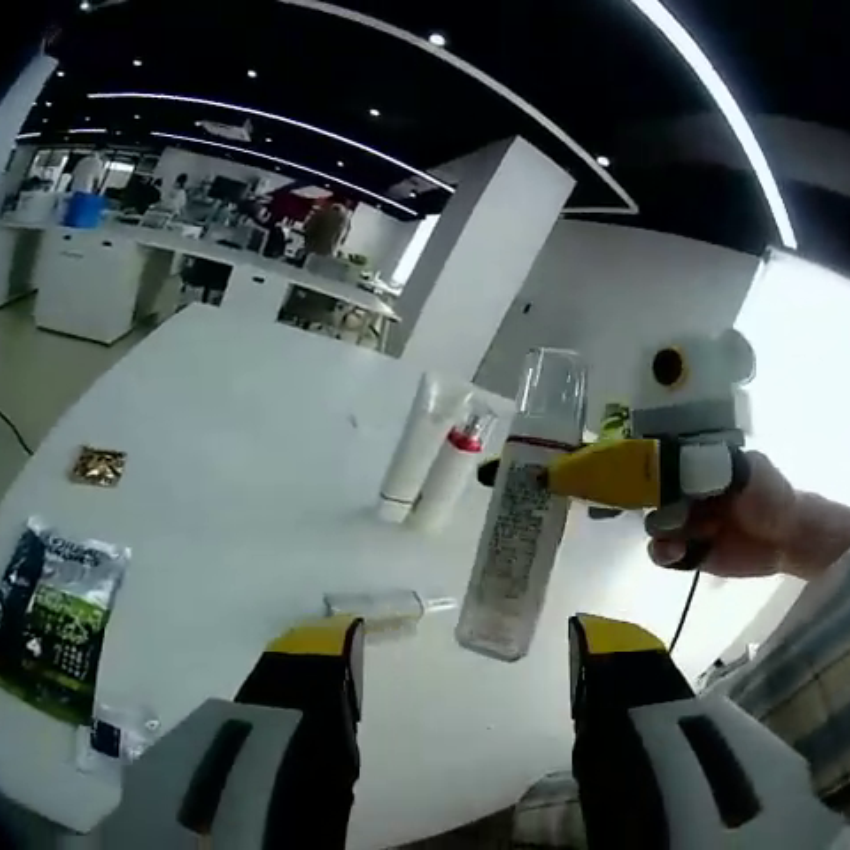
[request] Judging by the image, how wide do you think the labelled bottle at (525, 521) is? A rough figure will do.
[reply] Just about 1 inch.
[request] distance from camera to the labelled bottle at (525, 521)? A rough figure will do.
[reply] The depth is 5 inches.
